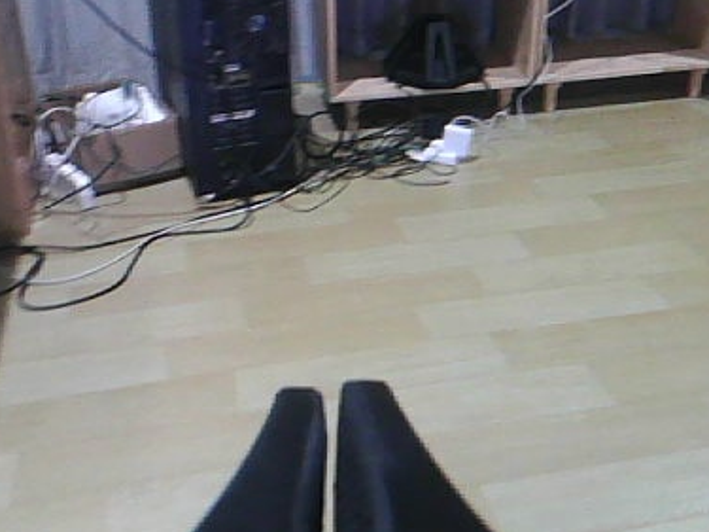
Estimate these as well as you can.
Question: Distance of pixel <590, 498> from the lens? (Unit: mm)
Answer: 1385

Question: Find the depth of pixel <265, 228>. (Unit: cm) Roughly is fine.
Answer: 211

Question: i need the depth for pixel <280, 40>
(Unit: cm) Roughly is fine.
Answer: 209

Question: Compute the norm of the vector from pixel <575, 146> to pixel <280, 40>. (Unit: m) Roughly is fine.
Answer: 0.87

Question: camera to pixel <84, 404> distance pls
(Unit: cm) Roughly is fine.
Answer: 157

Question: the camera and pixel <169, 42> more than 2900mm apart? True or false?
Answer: false

